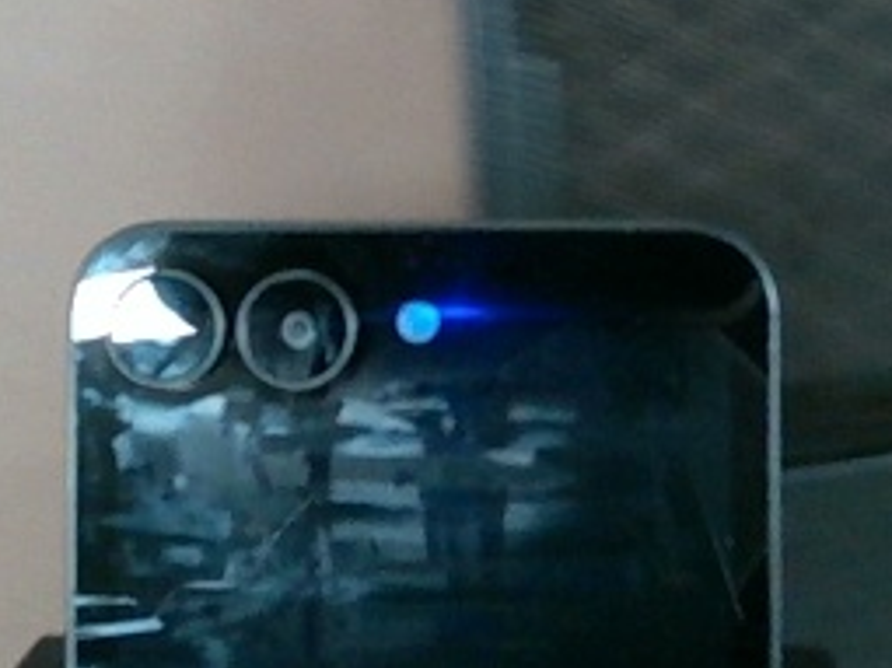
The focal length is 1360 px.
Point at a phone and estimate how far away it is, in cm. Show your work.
Pixel: (428, 652)
Opposite edges: (71, 627), (774, 627)
Apparent size = 774 − 71 = 703 px
True size ≈ 7.3 cm
Distance = focal length × true size / apparent size = 1360 × 7.3 / 703 = 14.1 cm
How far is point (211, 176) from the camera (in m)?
0.39
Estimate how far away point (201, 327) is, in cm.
14.1
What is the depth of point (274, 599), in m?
0.14
